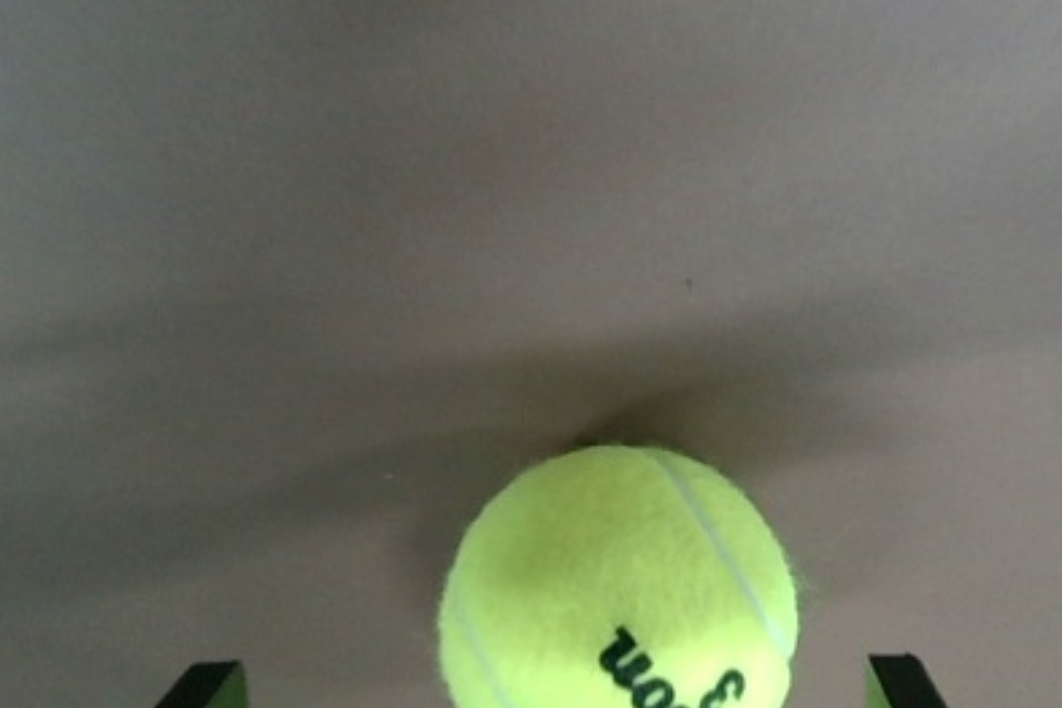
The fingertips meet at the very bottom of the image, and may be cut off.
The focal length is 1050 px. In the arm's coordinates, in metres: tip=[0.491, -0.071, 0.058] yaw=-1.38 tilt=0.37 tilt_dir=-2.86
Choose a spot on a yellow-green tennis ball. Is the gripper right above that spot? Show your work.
Yellow-green tennis ball: pixel (617, 603)
Going straight down, the gripper lands at: (559, 605)
Offset right in the picture ≈ 0.010 m
Offset up in the picture ≈ 0.000 m
Picture right, in the arm's axes = (cos(yaw), sin(yaw)) = (cos(-1.38), sin(-1.38)) = (0.190, -0.982)
Picture up, in the arm's axes = (-sin(yaw), cos(yaw)) = (0.982, 0.190)
Move = offset right * picture right + offset up * picture up = 0.010 * (0.190, -0.982) + 0.000 * (0.982, 0.190) = (0.002, -0.010) m
New position = tip + move = (0.491, -0.071) + (0.002, -0.010) = (0.493, -0.081) m
Distance to move = sqrt(0.002^2 + (-0.010)^2) = 0.010 m
Lined up (within 0.02 m)? 0.010 < 0.02, so yes
